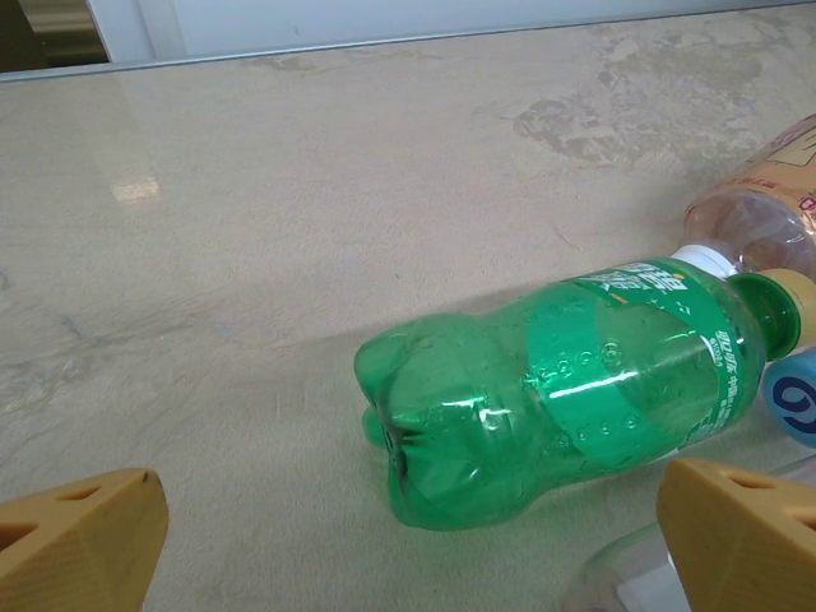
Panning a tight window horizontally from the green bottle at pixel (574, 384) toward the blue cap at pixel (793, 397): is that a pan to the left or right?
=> right
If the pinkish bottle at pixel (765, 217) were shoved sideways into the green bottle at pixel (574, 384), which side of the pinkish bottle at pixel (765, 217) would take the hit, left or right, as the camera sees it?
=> left
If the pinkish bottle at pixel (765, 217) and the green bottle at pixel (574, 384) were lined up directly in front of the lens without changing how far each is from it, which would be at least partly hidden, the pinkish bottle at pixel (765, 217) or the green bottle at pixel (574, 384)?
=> the pinkish bottle
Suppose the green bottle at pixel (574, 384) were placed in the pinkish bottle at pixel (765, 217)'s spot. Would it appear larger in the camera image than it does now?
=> no
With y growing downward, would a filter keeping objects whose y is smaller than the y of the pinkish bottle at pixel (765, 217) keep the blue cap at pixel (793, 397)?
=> no
